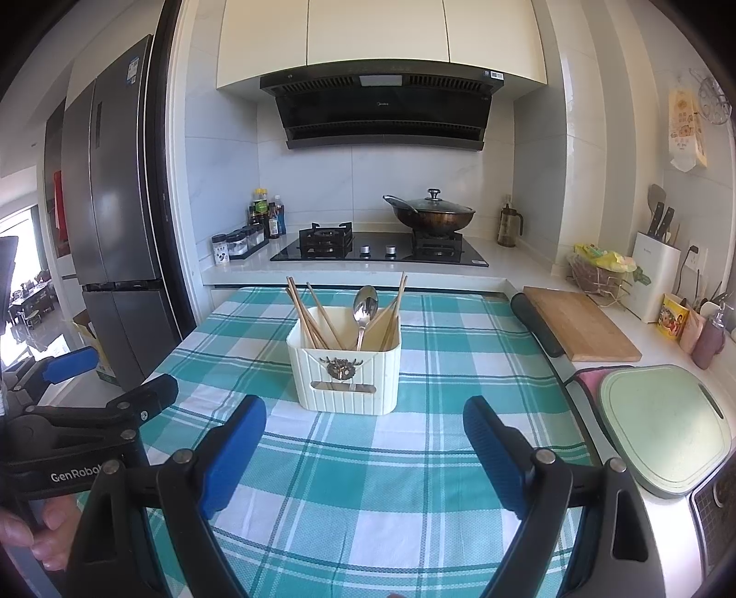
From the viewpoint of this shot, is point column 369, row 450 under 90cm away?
Yes.

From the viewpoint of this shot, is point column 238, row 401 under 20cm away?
No.

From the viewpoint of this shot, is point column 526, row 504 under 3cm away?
No.

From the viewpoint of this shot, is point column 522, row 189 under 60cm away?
No.

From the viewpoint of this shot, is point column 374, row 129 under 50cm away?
No.

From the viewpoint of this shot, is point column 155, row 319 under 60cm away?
No.

